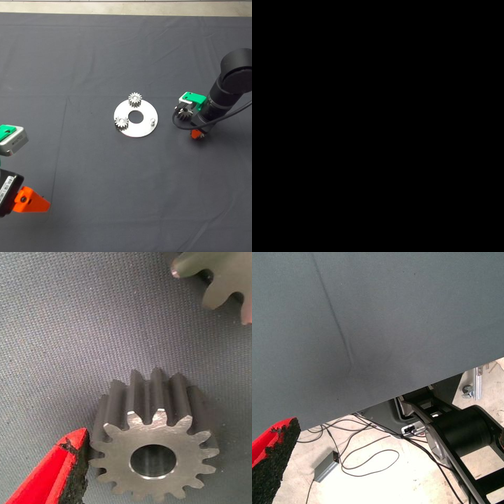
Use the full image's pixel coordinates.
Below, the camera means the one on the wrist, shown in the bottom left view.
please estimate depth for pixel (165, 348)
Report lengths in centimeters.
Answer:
9.9 centimeters
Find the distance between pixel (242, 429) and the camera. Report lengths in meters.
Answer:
0.115 meters
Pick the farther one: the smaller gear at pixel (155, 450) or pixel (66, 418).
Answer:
Pixel (66, 418)
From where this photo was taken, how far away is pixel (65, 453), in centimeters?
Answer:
8.1 centimeters
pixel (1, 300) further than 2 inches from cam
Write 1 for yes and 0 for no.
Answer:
1
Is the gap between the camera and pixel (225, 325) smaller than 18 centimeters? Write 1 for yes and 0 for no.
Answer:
1
